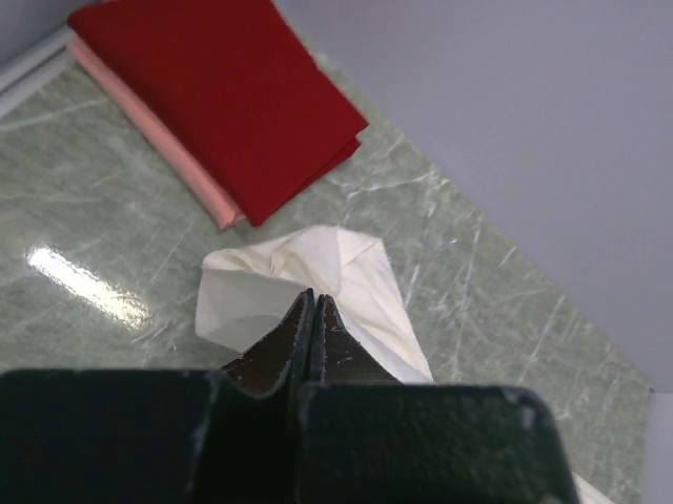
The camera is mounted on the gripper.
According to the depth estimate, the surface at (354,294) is 20 inches from the camera.
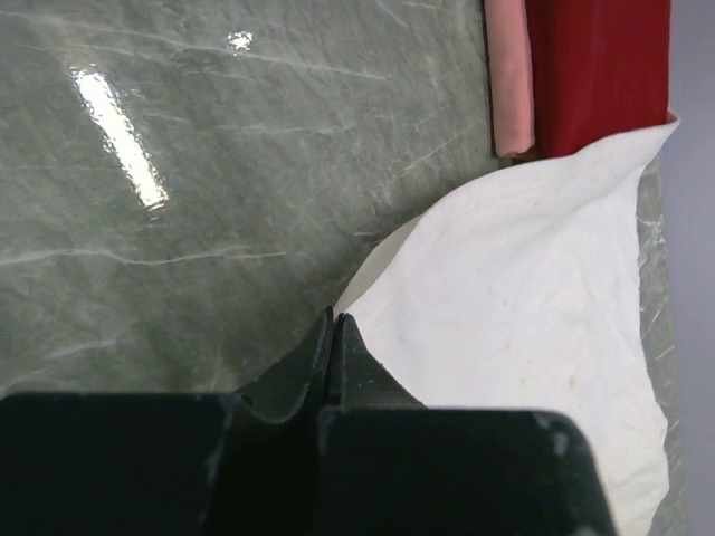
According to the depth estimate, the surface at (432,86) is 12 inches from the camera.
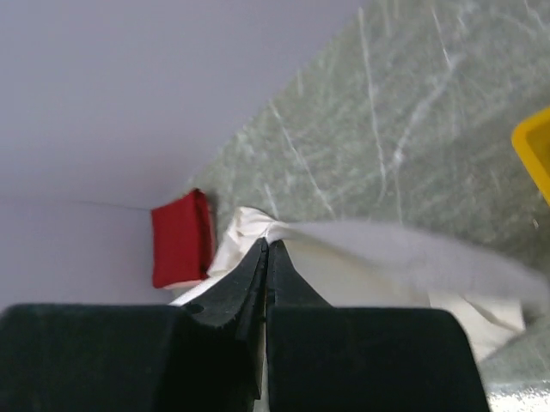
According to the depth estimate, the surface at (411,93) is 19 inches from the camera.
